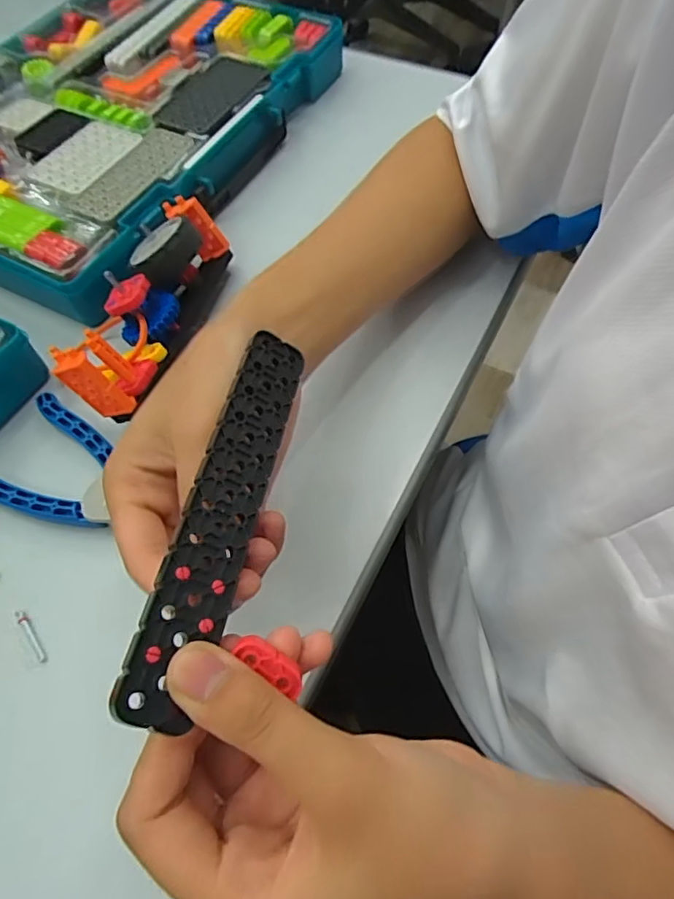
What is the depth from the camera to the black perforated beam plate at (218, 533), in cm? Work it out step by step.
Edge pixels: (278, 338), (145, 729)
Physical size parallel to the image plane: about 14.7 cm
Apparent size = sqrt((278 - 145)^2 + (729 - 338)^2) = 413 px
Focal length: about 550 px
Distance from the camera = focal length * physical size / apparent size = 550 * 14.7 / 413 = 19.6 cm
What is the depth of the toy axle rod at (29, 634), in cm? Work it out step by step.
Edge pixels: (19, 611), (45, 663)
Physical size parallel to the image plane: about 2.9 cm
Apparent size = sqrt((45 - 19)^2 + (663 - 611)^2) = 58 px
Distance from the camera = focal length * physical size / apparent size = 550 * 2.9 / 58 = 27.5 cm
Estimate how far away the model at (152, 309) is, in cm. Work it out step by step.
Edge pixels: (216, 223), (79, 397)
Physical size parallel to the image plane: about 13.5 cm
Apparent size = sqrt((216 - 79)^2 + (397 - 223)^2) = 221 px
Distance from the camera = focal length * physical size / apparent size = 550 * 13.5 / 221 = 33.6 cm
